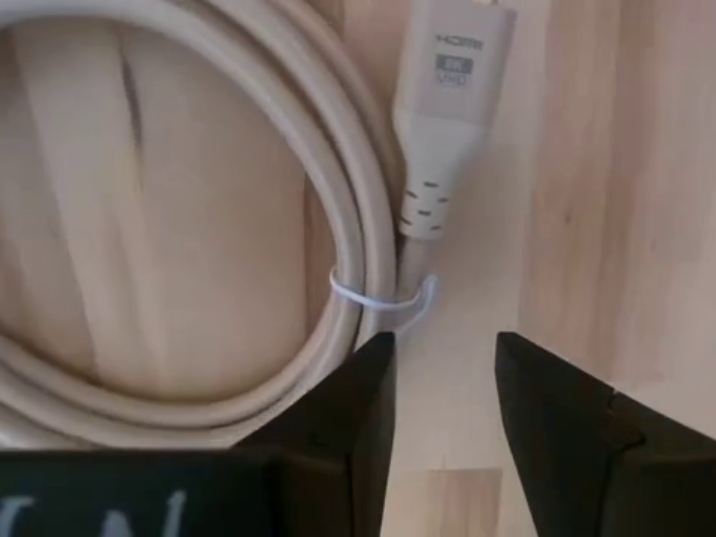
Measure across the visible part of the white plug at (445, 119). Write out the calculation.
Actual size ≈ 1.9 cm
Endpoints: (395, 109), (487, 128)
Apparent size = √((487 − 395)² + (128 − 109)²) = 94 px
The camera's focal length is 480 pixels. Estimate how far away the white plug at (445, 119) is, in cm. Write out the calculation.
Depth = focal length × actual size ÷ apparent size = 480 × 1.9 ÷ 94 = 9.7 cm
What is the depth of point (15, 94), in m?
0.11
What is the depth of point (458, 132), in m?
0.10
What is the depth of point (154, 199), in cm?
11.5
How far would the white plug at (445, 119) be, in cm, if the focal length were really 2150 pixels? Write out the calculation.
Depth = focal length × actual size ÷ apparent size = 2150 × 1.9 ÷ 94 = 43.5 cm
